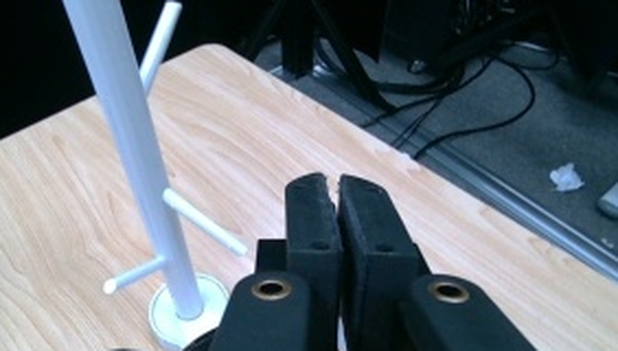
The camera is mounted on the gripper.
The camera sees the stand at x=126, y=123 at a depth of 21 cm.
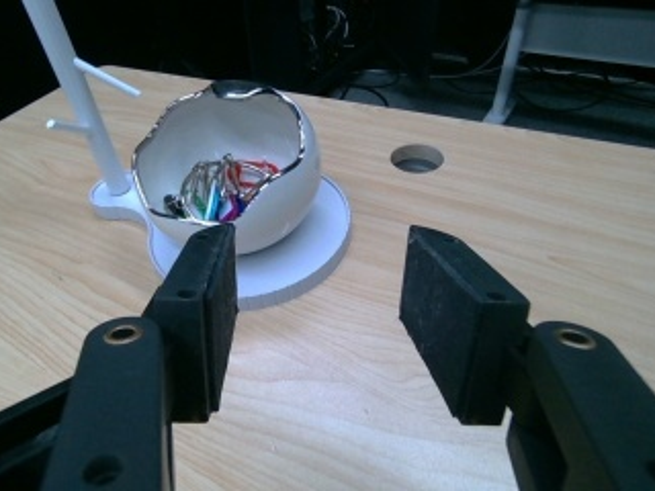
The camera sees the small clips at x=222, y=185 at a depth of 36 cm.
